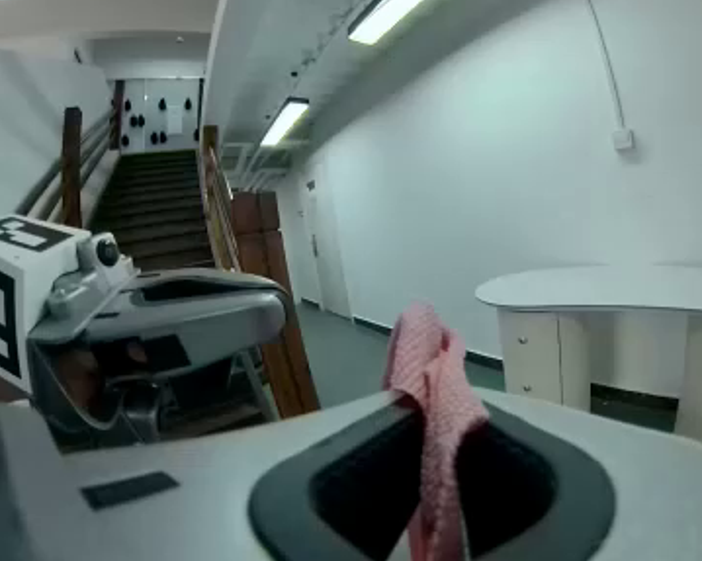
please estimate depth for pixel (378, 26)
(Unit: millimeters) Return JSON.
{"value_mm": 1333}
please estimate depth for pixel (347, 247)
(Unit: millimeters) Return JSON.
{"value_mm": 3461}
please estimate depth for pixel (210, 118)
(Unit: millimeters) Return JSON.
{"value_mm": 2680}
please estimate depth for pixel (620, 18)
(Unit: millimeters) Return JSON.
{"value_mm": 616}
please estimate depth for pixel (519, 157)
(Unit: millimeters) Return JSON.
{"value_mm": 1334}
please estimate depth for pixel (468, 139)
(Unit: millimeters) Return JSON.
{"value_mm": 1609}
